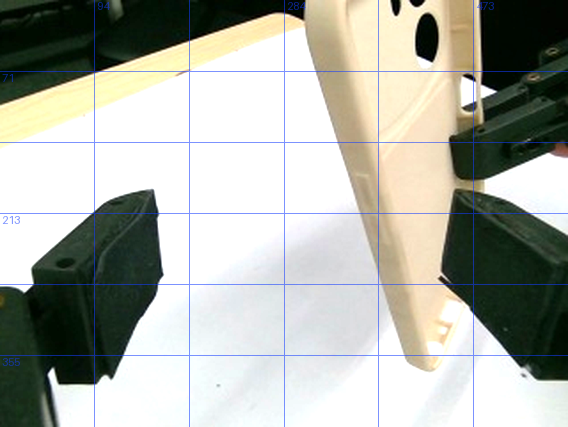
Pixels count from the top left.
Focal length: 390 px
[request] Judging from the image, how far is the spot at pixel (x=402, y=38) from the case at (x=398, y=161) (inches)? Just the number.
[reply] 1.5
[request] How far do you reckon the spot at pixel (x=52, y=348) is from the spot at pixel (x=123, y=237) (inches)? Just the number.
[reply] 0.9
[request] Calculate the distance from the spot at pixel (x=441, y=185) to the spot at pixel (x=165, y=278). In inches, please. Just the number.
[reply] 7.3
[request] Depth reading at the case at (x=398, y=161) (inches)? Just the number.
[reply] 5.0
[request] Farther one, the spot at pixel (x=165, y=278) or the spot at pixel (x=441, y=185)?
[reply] spot at pixel (x=165, y=278)
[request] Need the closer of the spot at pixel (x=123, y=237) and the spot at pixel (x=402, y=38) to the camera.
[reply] spot at pixel (x=123, y=237)
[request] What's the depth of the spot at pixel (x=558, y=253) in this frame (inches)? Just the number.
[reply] 2.8
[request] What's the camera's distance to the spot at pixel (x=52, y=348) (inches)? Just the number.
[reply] 2.7
